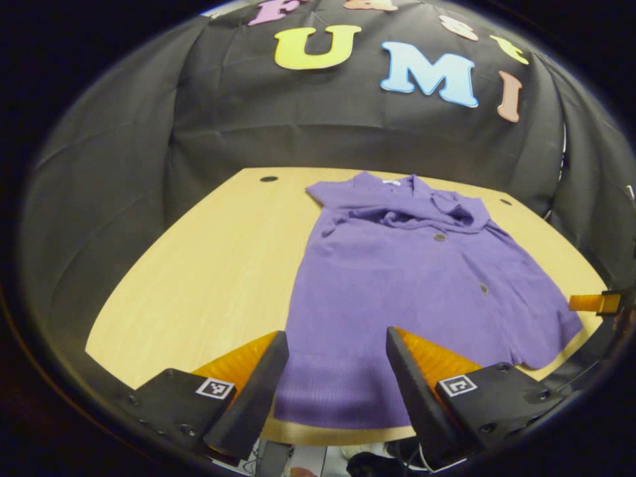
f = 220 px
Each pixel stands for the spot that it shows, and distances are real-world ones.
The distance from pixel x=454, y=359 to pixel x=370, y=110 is 81.7 cm.
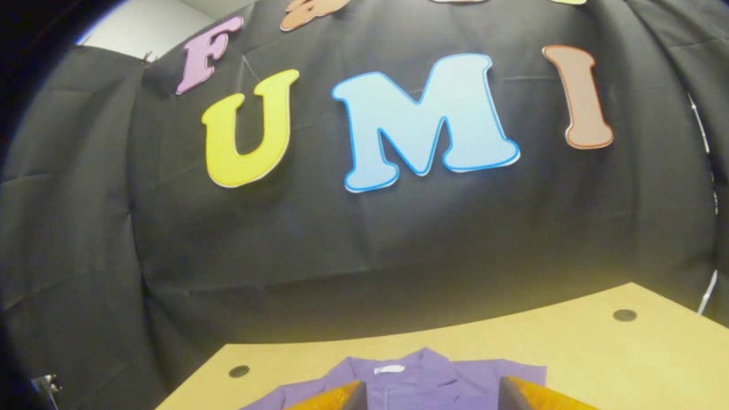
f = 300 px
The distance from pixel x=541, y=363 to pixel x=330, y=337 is 46.6 cm.
